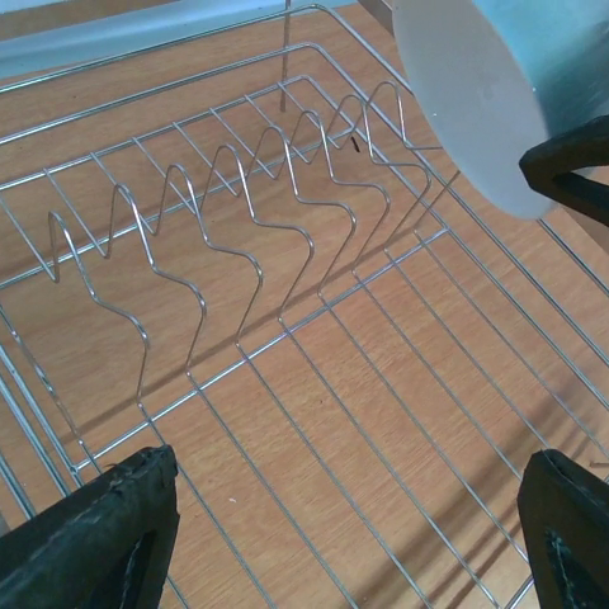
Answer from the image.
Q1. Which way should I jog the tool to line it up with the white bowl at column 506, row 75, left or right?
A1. right

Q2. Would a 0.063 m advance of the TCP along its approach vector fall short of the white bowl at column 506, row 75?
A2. yes

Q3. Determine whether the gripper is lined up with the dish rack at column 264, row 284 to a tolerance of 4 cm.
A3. no

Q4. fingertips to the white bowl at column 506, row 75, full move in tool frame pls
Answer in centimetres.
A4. right: 5.5 cm, up: 6.8 cm, forward: 12.3 cm

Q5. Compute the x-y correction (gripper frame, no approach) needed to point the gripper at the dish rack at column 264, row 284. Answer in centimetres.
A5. left: 6.0 cm, down: 6.5 cm

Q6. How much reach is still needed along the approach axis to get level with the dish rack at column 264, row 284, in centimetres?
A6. approximately 23.6 cm

